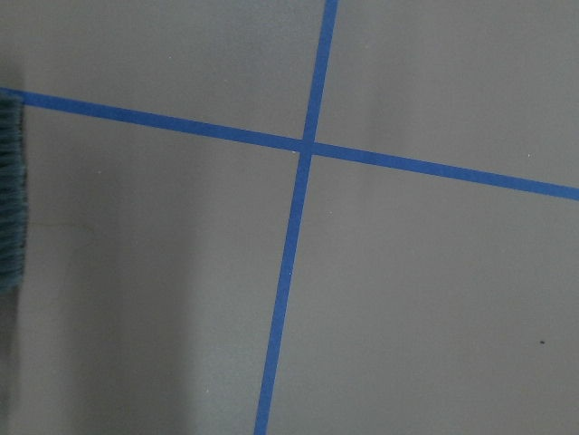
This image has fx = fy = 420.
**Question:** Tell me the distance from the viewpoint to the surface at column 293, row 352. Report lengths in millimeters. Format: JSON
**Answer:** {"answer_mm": 345}

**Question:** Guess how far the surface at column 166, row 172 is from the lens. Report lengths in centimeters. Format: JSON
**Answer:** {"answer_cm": 32.8}

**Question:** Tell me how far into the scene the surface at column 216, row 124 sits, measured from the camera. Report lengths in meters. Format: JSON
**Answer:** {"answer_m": 0.329}

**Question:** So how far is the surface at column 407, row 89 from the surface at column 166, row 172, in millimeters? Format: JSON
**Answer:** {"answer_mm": 205}

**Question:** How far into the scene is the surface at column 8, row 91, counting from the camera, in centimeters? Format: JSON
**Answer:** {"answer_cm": 31.3}

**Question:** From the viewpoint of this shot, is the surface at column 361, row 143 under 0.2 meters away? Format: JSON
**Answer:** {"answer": false}

